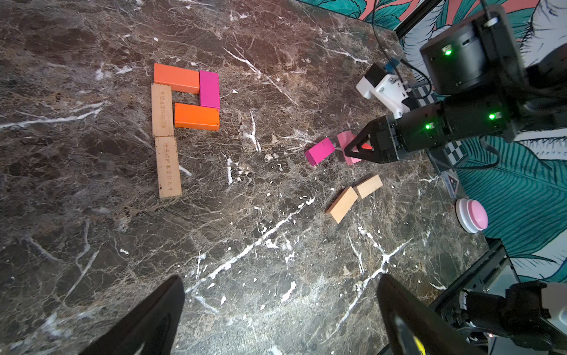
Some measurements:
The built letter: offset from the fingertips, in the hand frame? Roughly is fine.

Estimate: 0.16 m left, 0.04 m up and 0.21 m forward.

